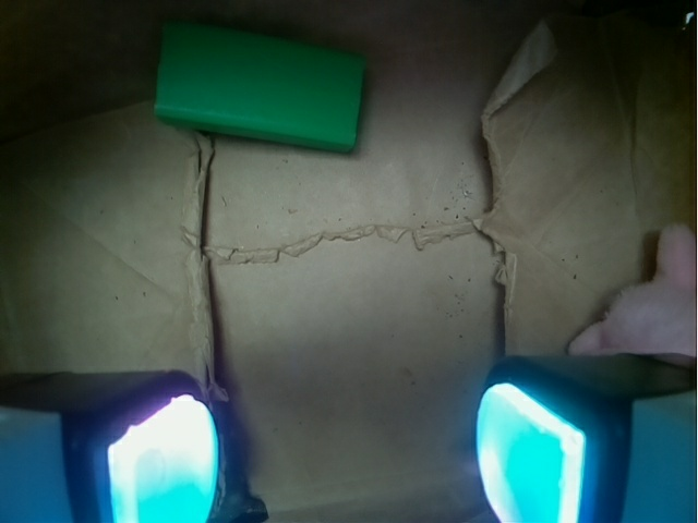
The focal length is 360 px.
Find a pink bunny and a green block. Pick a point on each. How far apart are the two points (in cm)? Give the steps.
Pink bunny: pixel (652, 316), depth: about 10.5 cm
Green block: pixel (261, 86), depth: about 11.6 cm
Gap across the image: about 14.5 cm
Depth gap = 11.6 - 10.5 = 1.1 cm
Total distance = sqrt(gap across the image^2 + depth gap^2) = sqrt(14.5^2 + 1.1^2) = 14.5 cm
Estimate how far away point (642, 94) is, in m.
0.12
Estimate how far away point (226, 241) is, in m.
0.14
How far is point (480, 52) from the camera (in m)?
0.13
